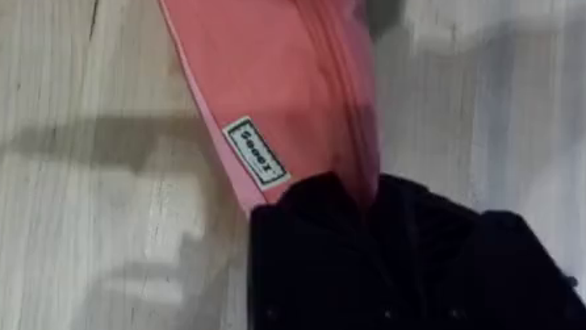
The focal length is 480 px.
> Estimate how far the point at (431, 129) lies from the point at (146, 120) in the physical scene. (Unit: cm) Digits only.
16.7
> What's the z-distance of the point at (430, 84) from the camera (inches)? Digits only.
11.6
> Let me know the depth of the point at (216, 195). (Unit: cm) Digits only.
26.5
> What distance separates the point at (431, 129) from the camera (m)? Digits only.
0.295
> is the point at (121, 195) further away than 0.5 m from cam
no
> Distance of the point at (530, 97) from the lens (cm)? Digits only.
30.9
